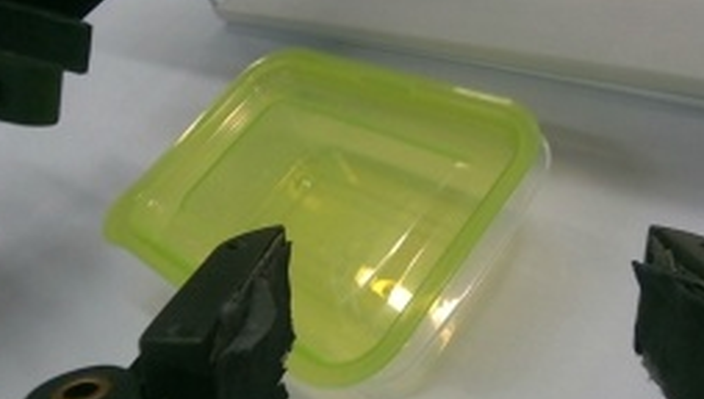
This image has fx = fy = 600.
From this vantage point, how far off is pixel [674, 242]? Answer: 9.0 centimeters or so.
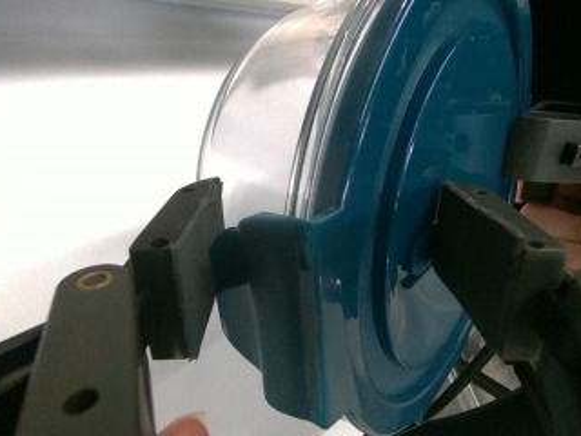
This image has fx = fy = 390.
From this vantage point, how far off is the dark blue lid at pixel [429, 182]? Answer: 10.2 centimeters or so.
